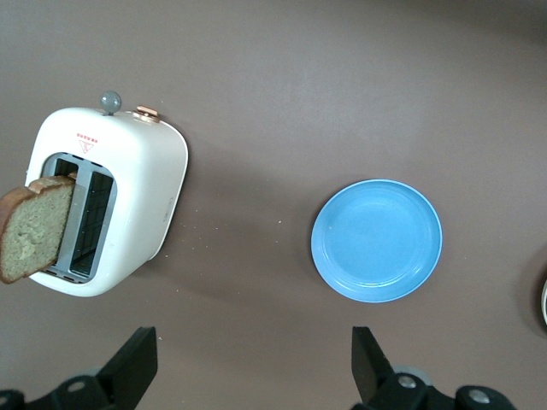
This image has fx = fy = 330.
(1) Relative to the toaster, is steering to the right a move toward or away from it?
Solution: away from
(2) To spot the blue plate seen at (377, 234) near the end of an edge-to-edge sweep of the photo, should the sweep begin at the right or left edge?
Solution: left
(3) Would the left arm have the shorter reach to the toaster, if arms stood at the photo's left and right edges?
Solution: yes
